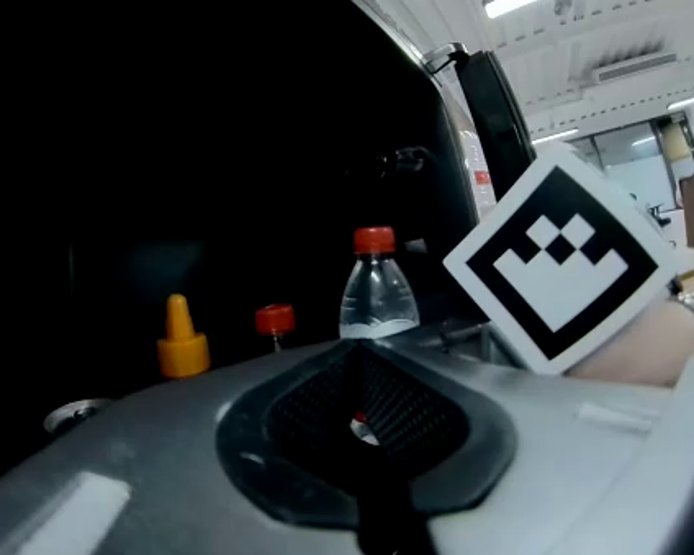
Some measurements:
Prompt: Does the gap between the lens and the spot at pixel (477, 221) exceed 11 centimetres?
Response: yes

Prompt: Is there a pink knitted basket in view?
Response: no

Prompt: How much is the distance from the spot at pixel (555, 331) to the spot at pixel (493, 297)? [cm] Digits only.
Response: 2.7

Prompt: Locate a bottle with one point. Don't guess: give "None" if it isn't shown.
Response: (377, 295)

